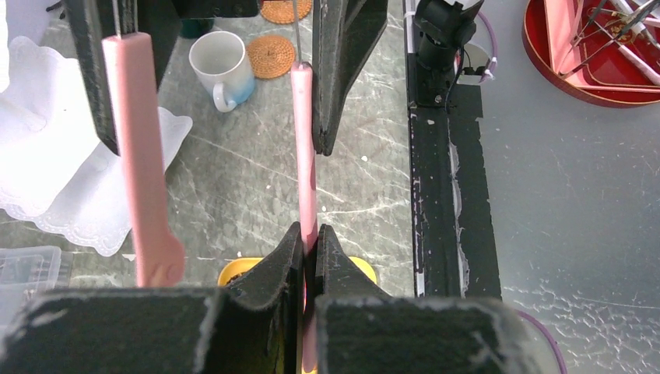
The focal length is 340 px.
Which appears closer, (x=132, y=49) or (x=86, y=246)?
(x=132, y=49)

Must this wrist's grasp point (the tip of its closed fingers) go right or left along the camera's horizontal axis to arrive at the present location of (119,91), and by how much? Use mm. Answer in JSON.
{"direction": "left", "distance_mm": 54}

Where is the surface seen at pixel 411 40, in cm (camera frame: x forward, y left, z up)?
(63.0, -15.5, 28.0)

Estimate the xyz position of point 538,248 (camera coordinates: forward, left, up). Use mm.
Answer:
(488, -307, -86)

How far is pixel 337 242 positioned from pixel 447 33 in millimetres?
479

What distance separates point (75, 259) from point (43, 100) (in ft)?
0.749

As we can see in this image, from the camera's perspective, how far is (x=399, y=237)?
0.501 metres

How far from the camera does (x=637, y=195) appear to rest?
1.691ft

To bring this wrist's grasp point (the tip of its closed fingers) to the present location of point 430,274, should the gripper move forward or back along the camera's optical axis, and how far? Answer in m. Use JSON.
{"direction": "forward", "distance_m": 0.330}

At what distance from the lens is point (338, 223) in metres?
0.510

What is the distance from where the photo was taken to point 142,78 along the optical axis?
3.96 inches

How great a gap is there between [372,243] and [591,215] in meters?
0.336

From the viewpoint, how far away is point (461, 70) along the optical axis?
0.577 metres

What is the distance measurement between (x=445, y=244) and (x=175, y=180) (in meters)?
0.432

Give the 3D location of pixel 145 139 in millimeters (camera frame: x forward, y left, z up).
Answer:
(106, 58, 16)

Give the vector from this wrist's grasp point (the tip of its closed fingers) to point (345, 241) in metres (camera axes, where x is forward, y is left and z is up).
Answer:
(0.350, -0.030, -0.061)

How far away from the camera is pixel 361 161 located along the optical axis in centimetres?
54.5

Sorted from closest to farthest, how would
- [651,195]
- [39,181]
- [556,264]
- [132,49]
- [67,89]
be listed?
[132,49] < [39,181] < [67,89] < [556,264] < [651,195]

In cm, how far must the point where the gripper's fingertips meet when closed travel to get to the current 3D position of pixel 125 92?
8.7

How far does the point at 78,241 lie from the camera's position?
0.488 metres

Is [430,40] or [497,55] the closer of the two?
[430,40]

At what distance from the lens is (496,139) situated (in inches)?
21.69

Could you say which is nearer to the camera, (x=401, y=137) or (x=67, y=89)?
(x=67, y=89)

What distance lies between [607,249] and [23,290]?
0.820 meters

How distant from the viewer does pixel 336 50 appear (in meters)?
0.108

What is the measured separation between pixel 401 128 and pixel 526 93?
0.233 m

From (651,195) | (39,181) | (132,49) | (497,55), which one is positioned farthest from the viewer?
(497,55)
